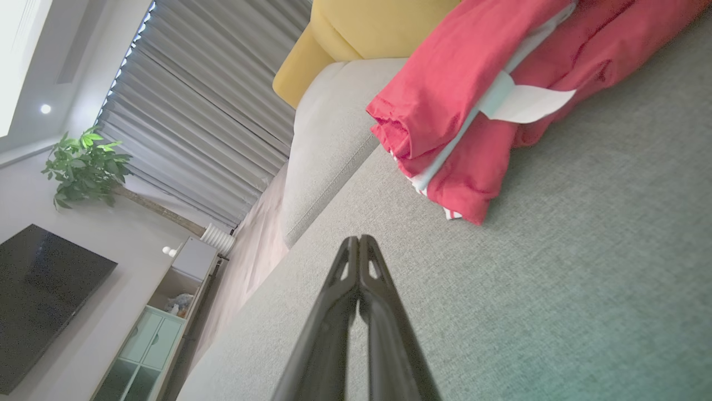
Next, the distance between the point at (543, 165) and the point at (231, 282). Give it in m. Around 2.615m, point to point.
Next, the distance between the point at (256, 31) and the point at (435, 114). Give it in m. Around 3.686m, point to point.
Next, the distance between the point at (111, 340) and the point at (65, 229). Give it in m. Around 1.190m, point to point.
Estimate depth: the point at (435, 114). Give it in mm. Estimated at 165mm.
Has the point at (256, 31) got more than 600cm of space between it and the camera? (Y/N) N
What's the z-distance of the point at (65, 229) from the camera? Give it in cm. Somewhere near 237.9cm.
